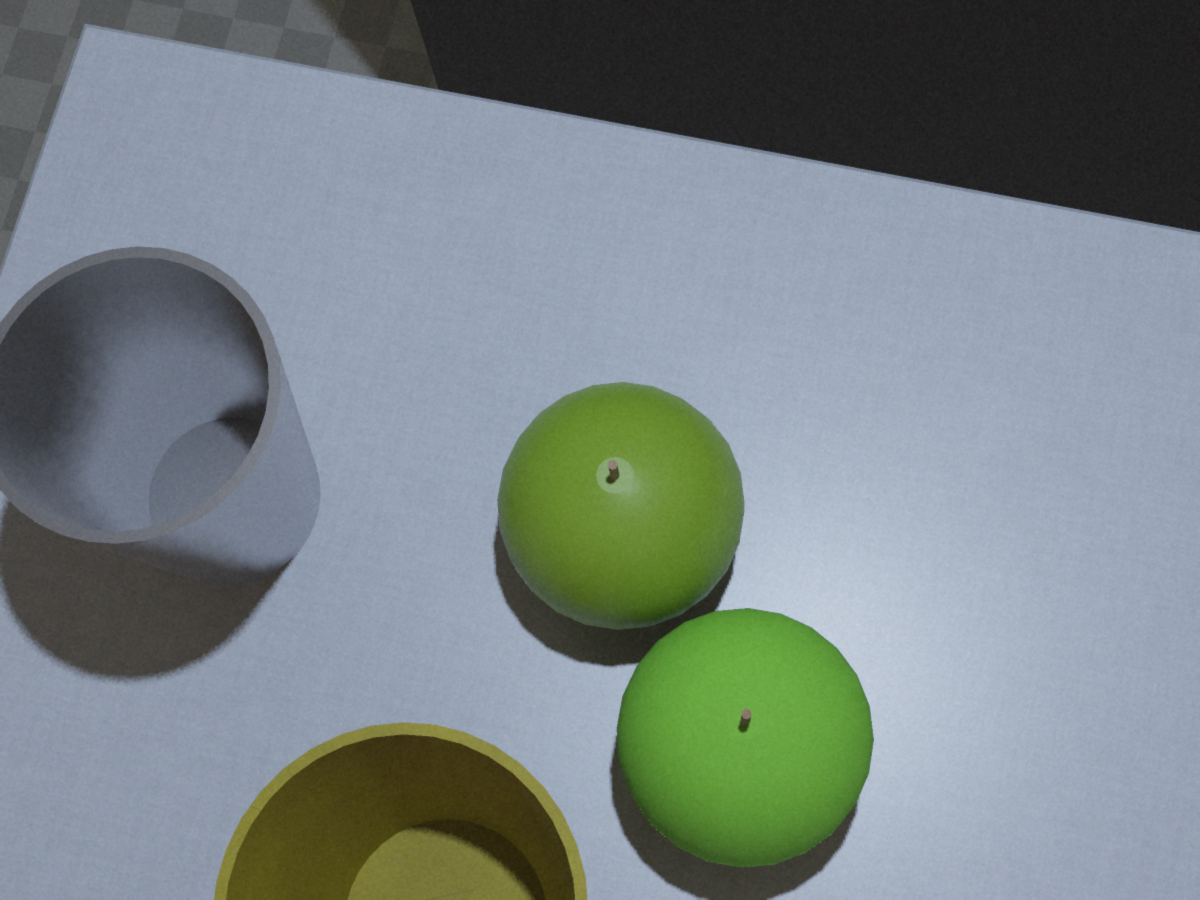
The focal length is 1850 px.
Where along the depth axis is the cup at 155,417, counting from the camera? Roughly is fine.
About 550 mm

So how far away from us is point 640,653 in this picture? Roughly is fine.
About 543 mm

distance from camera to point 134,448? Roughly is fine.
About 548 mm

Estimate depth: point 172,279. Roughly is fine.
About 484 mm

Can you measure point 640,653 to the cup at 155,417? Roughly is fine.
About 160 mm

I want to know how far point 463,641 is from the camera. Roughly is fine.
About 547 mm

Please report the distance between the lens and point 553,862. Roughly is fine.
About 478 mm

